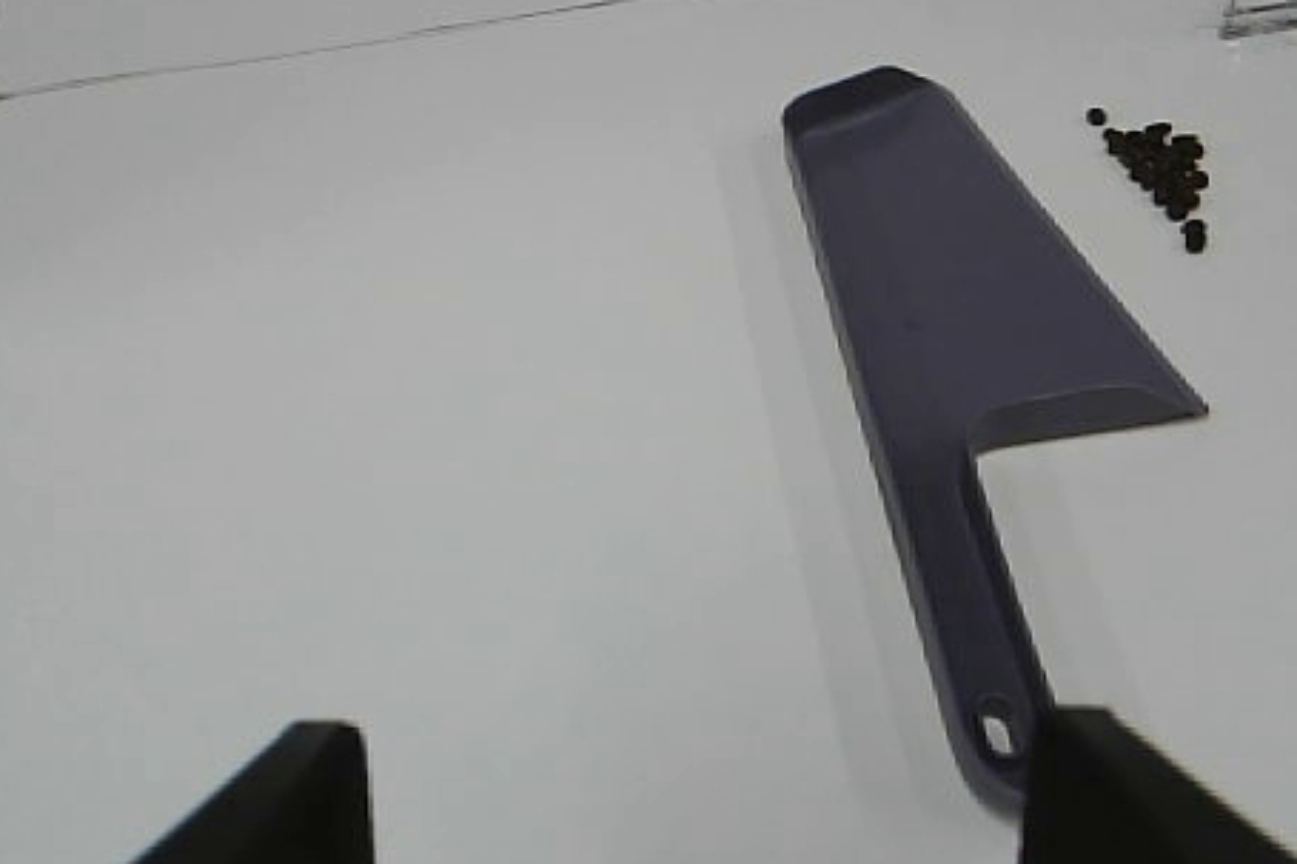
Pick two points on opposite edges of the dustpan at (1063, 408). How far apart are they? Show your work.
Real size ~ 10.6 cm
Opposite edges: (873, 461), (1178, 376)
Size in the image = sqrt((1178 - 873)**2 + (461 - 376)**2) = 317 px
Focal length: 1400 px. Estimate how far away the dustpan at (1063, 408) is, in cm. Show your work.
Depth = focal length * real size / size in the image = 1400 * 10.6 / 317 = 46.8 cm
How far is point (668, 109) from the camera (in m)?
0.583
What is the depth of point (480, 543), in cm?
44.6
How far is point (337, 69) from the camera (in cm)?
61.9
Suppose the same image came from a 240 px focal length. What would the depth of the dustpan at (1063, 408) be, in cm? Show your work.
Depth = focal length * real size / size in the image = 240 * 10.6 / 317 = 8.0 cm
